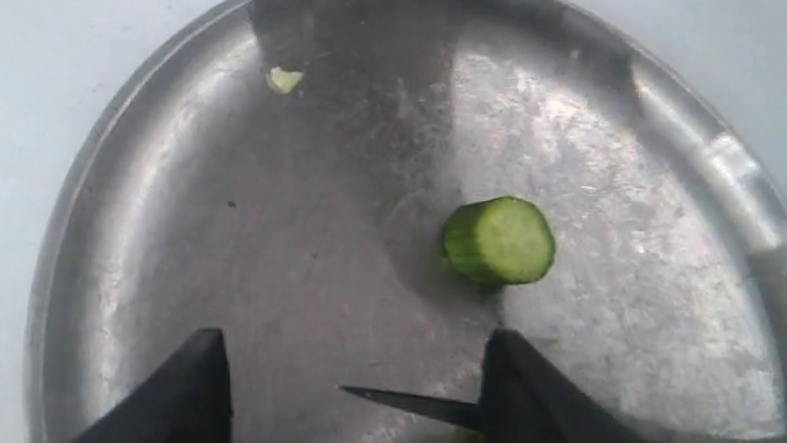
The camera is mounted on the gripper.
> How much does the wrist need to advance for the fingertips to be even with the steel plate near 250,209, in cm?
7.8 centimetres
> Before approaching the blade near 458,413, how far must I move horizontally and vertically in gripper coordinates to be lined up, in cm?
2.9 centimetres right, 5.1 centimetres down
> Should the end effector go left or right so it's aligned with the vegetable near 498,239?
Right
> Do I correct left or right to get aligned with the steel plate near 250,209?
Left
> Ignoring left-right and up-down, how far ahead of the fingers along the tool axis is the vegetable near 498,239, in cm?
8.4 centimetres
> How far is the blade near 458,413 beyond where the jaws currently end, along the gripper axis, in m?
0.055 metres
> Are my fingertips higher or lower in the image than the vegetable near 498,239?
Lower
